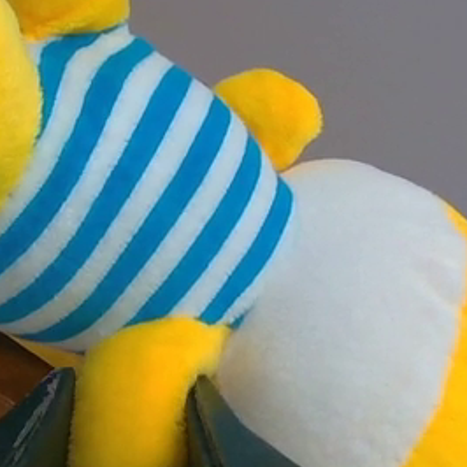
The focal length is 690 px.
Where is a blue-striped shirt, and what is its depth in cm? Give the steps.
Pixel: (150, 209)
Opposite edges: (40, 341), (198, 81)
Size in pixels = sqrt((198 - 40)^2 + (341 - 81)^2) = 304 px
Actual size: about 6.4 cm
Distance = focal length * actual size / size in pixels = 690 * 6.4 / 304 = 14.5 cm
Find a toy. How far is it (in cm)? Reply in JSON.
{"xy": [92, 201], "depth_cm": 13.1}
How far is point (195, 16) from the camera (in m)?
0.299
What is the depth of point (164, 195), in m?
0.134
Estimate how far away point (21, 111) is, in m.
0.125
